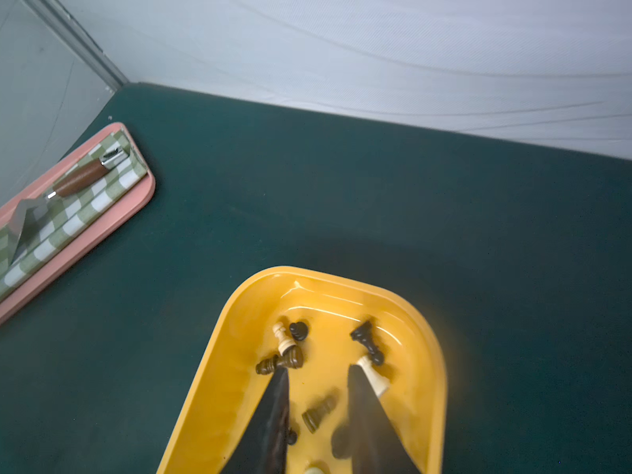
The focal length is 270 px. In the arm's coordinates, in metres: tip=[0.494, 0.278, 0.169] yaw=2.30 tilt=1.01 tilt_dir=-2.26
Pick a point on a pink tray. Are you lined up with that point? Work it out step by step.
Pink tray: at (137, 196)
Going straight down, the gripper lands at: (354, 394)
Error right in the image ≈ -0.291 m
Error up in the image ≈ 0.230 m
Image right, in the arm's axes = (cos(yaw), sin(yaw)) = (cos(2.30), sin(2.30)) = (-0.666, 0.746)
Image up, in the arm's axes = (-sin(yaw), cos(yaw)) = (-0.746, -0.666)
Move = error right · image right + error up · image up = -0.291 · (-0.666, 0.746) + 0.230 · (-0.746, -0.666) = (0.022, -0.370) m
Goal = tip + move = (0.494, 0.278) + (0.022, -0.370) = (0.516, -0.092) m
Distance to move = √(0.022² + (-0.370)²) = 0.371 m
Lined up (within 0.02 m)? 0.371 ≥ 0.02, so no
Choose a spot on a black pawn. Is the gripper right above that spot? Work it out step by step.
Black pawn: at (361, 334)
Going straight down, the gripper lands at: (354, 394)
Error right in the image ≈ 0.013 m
Error up in the image ≈ 0.040 m
Image right, in the arm's axes = (cos(yaw), sin(yaw)) = (cos(2.30), sin(2.30)) = (-0.666, 0.746)
Image up, in the arm's axes = (-sin(yaw), cos(yaw)) = (-0.746, -0.666)
Move = error right · image right + error up · image up = 0.013 · (-0.666, 0.746) + 0.040 · (-0.746, -0.666) = (-0.038, -0.017) m
Goal = tip + move = (0.494, 0.278) + (-0.038, -0.017) = (0.456, 0.261) m
Distance to move = √((-0.038)² + (-0.017)²) = 0.042 m
Lined up (within 0.02 m)? 0.042 ≥ 0.02, so no
